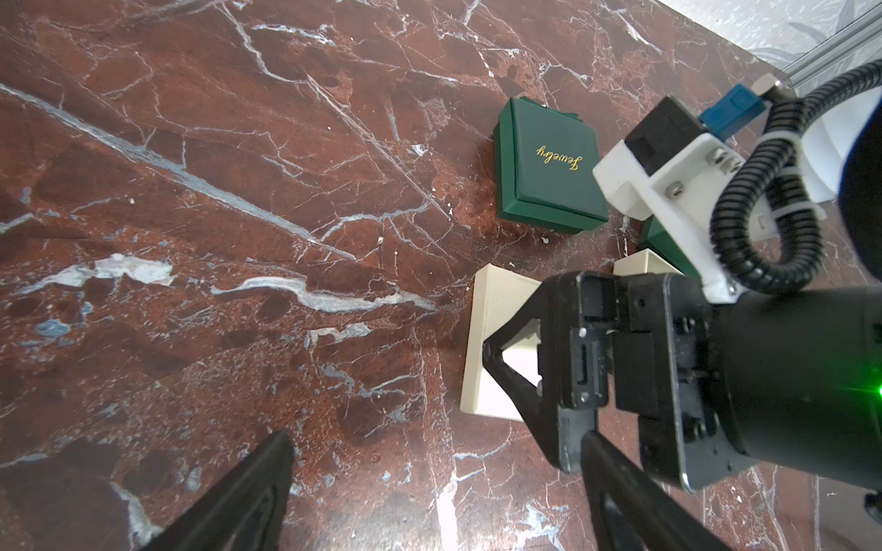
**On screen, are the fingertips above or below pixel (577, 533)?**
Above.

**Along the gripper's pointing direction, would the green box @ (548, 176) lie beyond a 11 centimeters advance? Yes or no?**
Yes.

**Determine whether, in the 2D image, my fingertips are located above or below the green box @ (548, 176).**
Below.

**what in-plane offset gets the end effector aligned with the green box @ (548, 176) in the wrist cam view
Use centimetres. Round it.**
8 centimeters right, 5 centimeters up.

